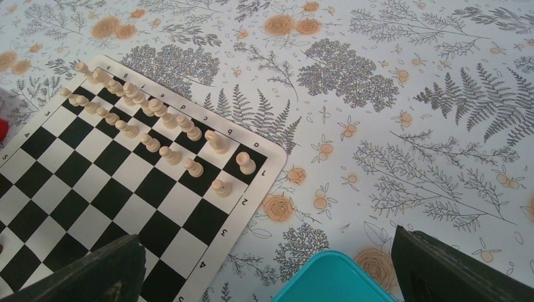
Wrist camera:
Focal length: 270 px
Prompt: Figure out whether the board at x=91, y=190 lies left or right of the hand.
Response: Left

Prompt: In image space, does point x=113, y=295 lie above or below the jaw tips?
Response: Below

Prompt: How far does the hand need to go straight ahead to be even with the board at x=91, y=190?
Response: 19.0 centimeters

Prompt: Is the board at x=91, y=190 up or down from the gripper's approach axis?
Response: Down

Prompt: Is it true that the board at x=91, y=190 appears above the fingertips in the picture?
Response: Yes

